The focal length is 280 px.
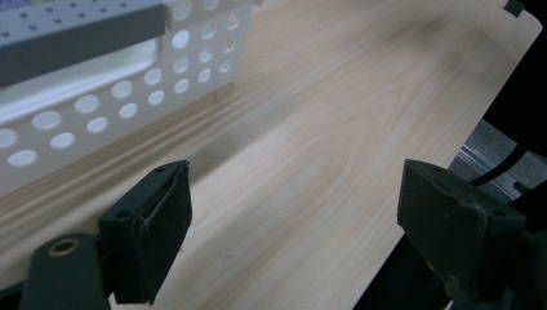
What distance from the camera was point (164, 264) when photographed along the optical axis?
71 mm

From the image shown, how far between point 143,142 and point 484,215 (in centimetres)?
14.8

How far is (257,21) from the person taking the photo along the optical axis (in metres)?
0.23

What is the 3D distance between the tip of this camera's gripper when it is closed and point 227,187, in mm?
50

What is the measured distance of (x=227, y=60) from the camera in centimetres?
16.1

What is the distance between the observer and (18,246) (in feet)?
0.37

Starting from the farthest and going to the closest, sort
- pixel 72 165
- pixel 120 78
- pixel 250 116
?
pixel 250 116
pixel 72 165
pixel 120 78

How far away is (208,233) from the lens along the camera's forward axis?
0.442 ft

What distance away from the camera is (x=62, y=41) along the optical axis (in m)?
0.08

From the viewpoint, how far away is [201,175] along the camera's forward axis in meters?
0.15

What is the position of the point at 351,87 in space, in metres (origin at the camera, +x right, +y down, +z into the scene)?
(0.060, -0.052, 0.214)

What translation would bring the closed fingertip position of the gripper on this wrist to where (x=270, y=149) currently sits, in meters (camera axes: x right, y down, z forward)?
(-0.012, -0.011, 0.054)

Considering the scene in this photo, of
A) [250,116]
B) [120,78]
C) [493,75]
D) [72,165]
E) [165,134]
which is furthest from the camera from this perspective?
[493,75]

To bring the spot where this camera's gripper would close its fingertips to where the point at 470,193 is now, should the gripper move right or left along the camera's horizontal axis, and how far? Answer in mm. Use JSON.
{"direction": "right", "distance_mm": 41}

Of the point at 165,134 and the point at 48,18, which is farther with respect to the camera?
the point at 165,134

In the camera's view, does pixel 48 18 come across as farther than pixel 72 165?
No

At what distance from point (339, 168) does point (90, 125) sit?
0.437 feet

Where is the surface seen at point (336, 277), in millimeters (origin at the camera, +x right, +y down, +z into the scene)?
(31, 60, 138)

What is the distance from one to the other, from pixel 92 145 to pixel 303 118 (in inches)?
4.78

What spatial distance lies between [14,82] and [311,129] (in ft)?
0.47

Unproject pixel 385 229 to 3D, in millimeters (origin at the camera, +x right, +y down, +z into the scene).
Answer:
(63, 42, 158)

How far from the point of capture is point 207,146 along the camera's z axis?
0.520 feet

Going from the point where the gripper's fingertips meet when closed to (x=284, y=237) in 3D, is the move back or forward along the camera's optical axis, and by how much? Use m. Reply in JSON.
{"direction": "forward", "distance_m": 0.029}

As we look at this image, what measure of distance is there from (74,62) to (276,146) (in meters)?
0.11

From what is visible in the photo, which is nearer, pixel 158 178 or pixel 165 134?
pixel 158 178

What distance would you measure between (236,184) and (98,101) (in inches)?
2.92

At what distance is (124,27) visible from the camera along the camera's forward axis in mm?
86
